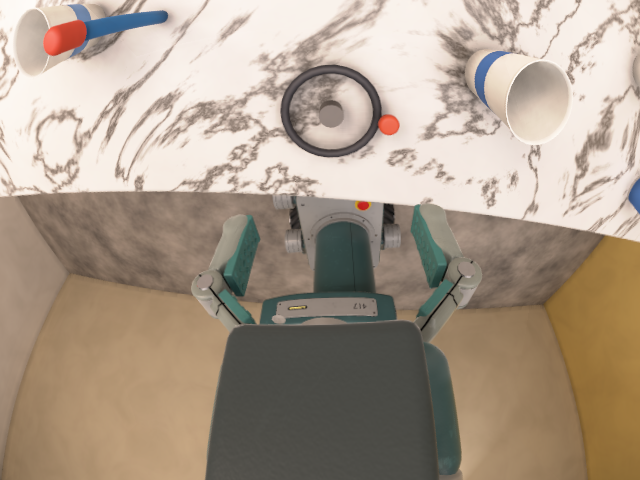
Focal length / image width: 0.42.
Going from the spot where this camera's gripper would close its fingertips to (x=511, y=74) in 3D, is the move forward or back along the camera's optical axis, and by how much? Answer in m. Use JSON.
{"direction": "forward", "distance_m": 0.027}

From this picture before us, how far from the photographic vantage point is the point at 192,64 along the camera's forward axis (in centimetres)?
23.2

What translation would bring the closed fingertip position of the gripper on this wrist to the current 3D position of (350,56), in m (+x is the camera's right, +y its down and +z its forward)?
(0.025, -0.178, 0.112)

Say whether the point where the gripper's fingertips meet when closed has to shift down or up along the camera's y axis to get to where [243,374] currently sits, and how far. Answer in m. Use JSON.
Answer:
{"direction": "down", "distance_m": 0.028}

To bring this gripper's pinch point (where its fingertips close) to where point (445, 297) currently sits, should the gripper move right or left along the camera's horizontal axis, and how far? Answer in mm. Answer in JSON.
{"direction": "right", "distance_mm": 33}

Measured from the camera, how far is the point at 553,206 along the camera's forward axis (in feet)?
1.145

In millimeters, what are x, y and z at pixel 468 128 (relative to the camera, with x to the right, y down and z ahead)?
(181, -136, 278)

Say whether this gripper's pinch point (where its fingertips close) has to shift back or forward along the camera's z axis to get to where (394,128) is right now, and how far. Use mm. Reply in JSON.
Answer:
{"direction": "forward", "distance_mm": 135}

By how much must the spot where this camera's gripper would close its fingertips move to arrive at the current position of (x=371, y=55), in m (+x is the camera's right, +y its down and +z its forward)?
(0.047, -0.180, 0.110)

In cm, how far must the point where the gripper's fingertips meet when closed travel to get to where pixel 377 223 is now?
72.1

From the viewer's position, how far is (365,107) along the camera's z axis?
0.272m

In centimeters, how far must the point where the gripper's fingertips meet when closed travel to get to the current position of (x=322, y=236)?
66.8

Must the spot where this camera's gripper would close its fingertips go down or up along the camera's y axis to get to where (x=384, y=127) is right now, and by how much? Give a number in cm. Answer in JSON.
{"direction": "up", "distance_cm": 10.6}

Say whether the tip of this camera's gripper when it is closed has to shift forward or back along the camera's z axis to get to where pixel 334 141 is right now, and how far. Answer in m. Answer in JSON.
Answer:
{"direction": "forward", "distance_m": 0.185}

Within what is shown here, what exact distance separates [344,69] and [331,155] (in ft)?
0.332

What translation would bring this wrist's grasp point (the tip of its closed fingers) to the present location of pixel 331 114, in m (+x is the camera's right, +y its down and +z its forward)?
(0.006, -0.121, 0.141)

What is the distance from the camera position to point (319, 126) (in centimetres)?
29.2

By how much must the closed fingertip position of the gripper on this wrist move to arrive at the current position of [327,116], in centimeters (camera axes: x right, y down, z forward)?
(0.2, -12.0, 14.3)

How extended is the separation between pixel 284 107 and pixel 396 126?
118 millimetres
